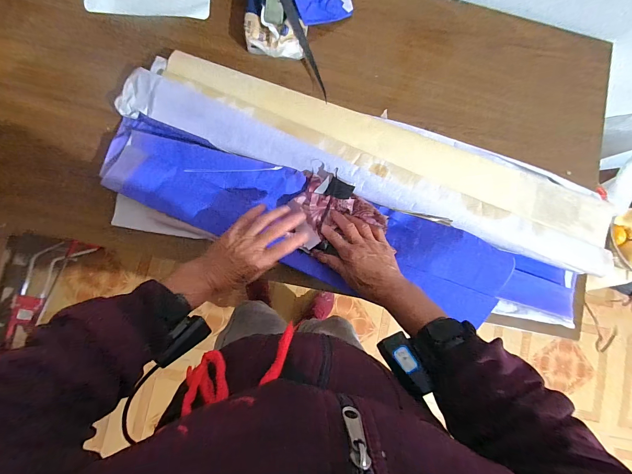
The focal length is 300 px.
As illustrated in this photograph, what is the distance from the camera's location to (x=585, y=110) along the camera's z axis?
523 millimetres

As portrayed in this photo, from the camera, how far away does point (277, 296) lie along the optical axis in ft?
3.948

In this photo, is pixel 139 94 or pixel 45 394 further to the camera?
pixel 139 94

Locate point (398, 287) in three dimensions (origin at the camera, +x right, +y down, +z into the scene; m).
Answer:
(0.105, 0.065, 0.388)

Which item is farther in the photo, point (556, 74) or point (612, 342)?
point (612, 342)

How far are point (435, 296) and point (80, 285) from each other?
117.4 cm

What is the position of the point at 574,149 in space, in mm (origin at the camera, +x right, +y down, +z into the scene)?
(450, -153, 531)

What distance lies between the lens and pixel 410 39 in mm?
516

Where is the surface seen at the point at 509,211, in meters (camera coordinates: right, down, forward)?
(0.305, -0.039, 0.479)

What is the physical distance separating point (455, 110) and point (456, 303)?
1.061 ft

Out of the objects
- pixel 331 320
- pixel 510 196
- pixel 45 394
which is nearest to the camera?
pixel 45 394

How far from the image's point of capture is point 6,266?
3.469ft

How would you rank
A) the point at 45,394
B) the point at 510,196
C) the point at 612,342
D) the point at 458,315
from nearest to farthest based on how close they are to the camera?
the point at 45,394 < the point at 458,315 < the point at 510,196 < the point at 612,342

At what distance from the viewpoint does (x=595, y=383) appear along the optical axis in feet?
4.357

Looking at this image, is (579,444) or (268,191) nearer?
(579,444)

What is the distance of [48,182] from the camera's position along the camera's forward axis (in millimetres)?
447

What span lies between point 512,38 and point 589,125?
20.3cm

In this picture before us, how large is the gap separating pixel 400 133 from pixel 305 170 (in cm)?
16.3

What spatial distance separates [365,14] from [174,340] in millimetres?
584

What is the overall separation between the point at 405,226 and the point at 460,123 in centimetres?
21.3

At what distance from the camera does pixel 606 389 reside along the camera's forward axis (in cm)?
134.0

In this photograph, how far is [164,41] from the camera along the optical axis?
0.466m

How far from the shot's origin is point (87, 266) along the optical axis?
104.7 centimetres
